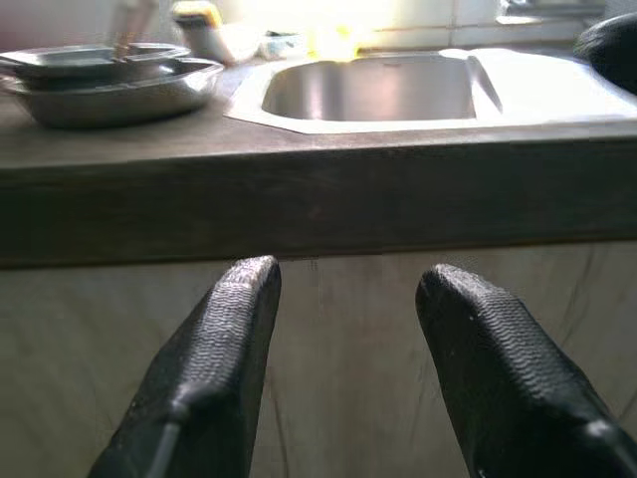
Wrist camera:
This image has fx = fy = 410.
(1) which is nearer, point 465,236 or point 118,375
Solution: point 465,236
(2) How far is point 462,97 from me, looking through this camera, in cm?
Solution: 69.6 cm
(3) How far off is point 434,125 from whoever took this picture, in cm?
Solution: 28.5 cm
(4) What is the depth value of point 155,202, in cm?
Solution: 26.8 cm
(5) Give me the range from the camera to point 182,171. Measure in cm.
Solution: 25.7 cm
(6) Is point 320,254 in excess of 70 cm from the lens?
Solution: no
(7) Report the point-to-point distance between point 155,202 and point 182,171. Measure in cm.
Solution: 3.1 cm
